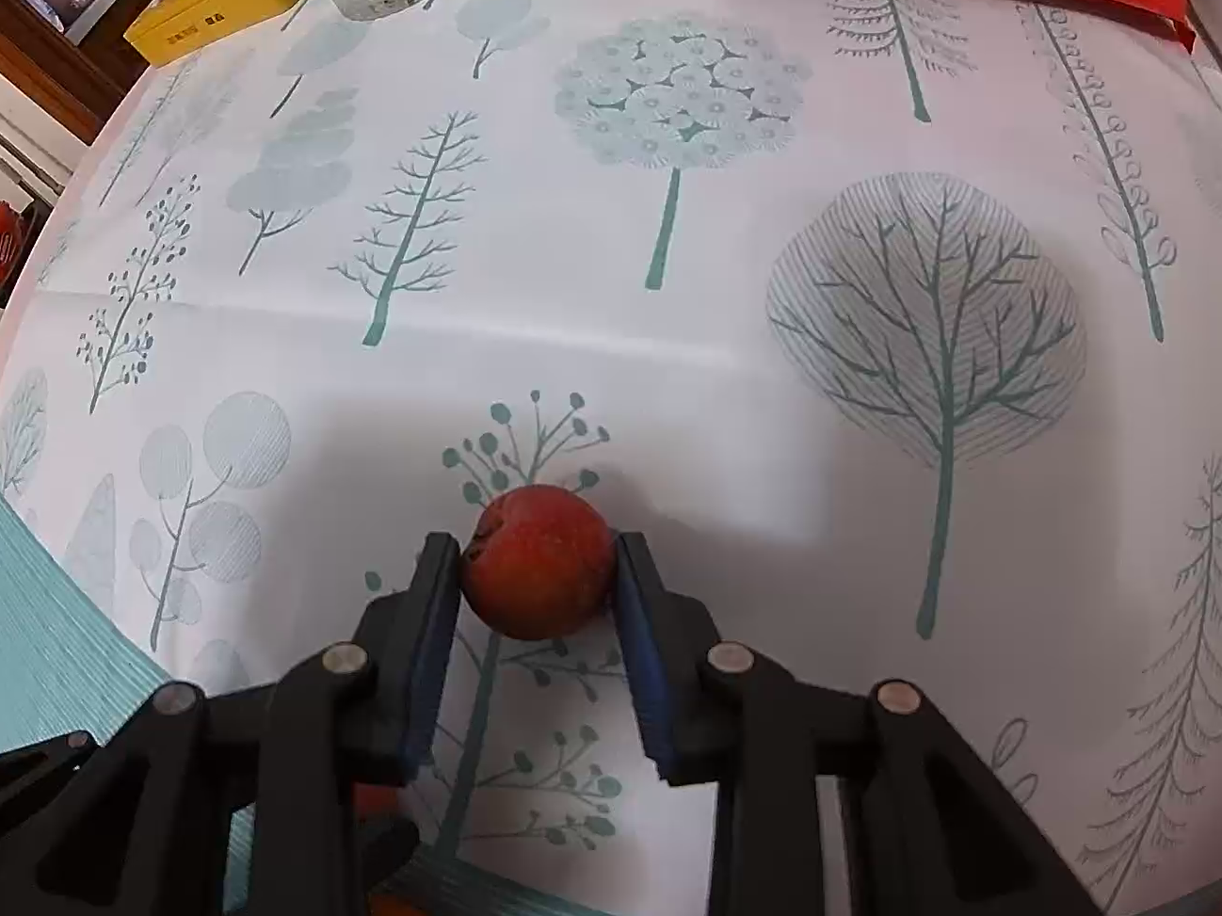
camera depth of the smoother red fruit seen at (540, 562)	10.7 centimeters.
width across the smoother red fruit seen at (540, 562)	3.0 centimeters.
